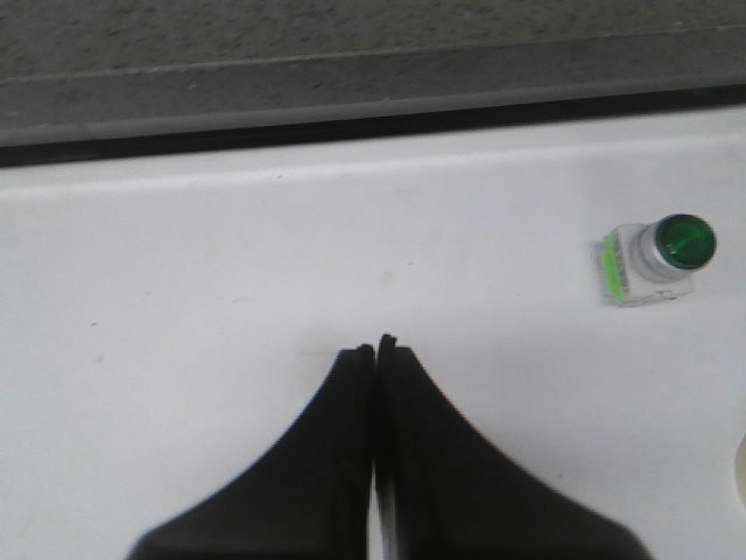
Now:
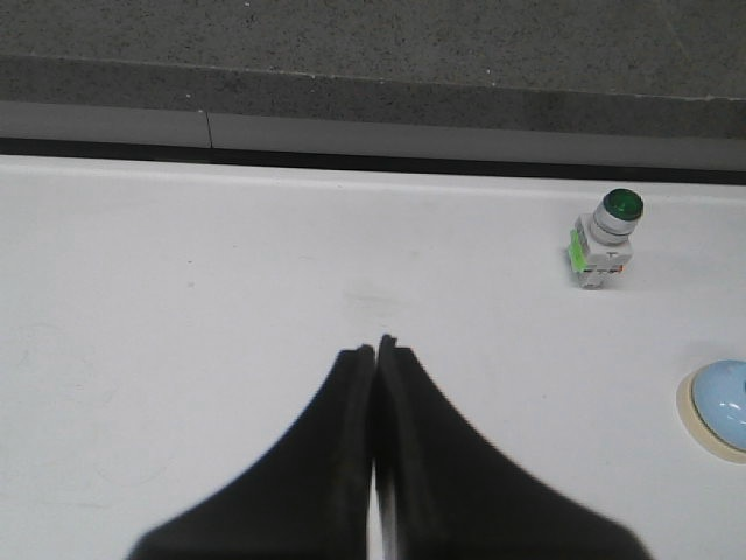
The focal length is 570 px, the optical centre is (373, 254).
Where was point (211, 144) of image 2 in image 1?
[92, 136]
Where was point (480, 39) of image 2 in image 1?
out of view
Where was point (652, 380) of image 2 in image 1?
[697, 441]
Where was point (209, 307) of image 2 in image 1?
[122, 393]
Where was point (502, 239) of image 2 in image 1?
[505, 239]
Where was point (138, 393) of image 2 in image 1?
[53, 523]
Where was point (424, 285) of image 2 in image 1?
[398, 326]
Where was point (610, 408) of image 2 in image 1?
[637, 488]
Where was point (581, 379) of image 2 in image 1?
[602, 449]
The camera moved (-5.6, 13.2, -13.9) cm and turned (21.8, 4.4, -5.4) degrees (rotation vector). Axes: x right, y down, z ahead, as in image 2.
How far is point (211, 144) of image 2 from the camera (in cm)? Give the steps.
In image 1: (92, 136)
Lens distortion: small
Without the rotation = (92, 136) rotated by (-21.8, -4.4, 5.4) degrees = (42, 326)
Shift in y = 326 - 144 = 182 px
Pixels from centre = 326 - 254 = 72 px
Depth = (focal length * move down - pixels from centre * move ahead) / shift = (570 * 13.2 - 72 * (-13.9)) / 182 = (7524 - (-1000.8)) / 182 = 8524.8 / 182 = 46.8 cm
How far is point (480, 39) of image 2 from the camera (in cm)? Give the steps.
In image 1: out of view, so can't triangulate
Depth by eye ≈ 44.2 cm
